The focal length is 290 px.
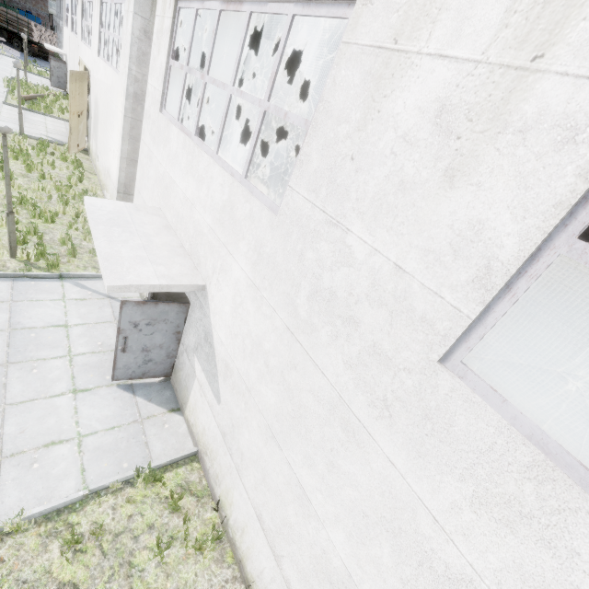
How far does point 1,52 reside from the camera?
3069cm

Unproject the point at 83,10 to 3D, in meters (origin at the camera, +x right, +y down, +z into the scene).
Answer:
(-12.60, -16.93, 17.56)

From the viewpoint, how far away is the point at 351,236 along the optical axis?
2.75 m

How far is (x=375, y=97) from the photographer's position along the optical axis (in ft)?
8.21

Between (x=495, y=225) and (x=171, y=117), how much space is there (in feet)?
23.0

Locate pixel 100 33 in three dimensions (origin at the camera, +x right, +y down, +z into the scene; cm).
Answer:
(-861, -1159, 1309)

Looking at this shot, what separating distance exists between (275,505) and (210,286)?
11.0 feet

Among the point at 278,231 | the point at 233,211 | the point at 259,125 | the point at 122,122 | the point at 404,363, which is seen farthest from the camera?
the point at 122,122

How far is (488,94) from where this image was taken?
1880 millimetres

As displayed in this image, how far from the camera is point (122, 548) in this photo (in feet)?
14.2

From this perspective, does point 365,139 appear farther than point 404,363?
Yes

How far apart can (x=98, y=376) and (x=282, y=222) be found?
558cm

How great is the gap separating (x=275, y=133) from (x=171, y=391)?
8663mm

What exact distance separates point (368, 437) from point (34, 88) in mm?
34077

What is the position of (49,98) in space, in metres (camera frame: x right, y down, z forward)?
(-18.79, -14.98, 22.56)

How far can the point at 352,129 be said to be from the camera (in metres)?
2.69

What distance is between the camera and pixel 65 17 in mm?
26891

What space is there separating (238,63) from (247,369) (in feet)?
14.7

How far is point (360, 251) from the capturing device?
2672 mm

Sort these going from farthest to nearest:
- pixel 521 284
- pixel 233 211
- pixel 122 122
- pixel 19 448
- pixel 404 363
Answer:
pixel 122 122, pixel 19 448, pixel 233 211, pixel 404 363, pixel 521 284

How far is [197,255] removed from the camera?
548cm

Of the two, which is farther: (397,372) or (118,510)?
(118,510)

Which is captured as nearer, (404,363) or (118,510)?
(404,363)
